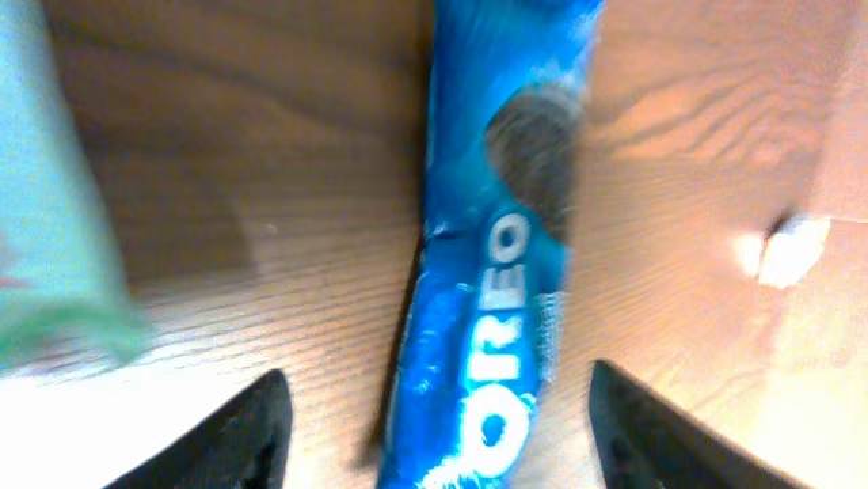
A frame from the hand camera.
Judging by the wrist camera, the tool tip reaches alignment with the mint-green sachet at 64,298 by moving up.
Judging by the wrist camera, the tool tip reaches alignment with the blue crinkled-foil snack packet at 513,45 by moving up.
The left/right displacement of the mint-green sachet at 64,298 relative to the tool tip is 83 millimeters left.
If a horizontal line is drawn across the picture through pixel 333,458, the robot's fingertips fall above it.
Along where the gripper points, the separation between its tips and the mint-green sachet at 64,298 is 12 millimeters.
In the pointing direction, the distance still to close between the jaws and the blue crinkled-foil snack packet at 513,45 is 75 millimeters.
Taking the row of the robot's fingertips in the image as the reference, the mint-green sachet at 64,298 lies above it.
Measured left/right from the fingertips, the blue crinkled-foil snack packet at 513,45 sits 25 millimeters right.
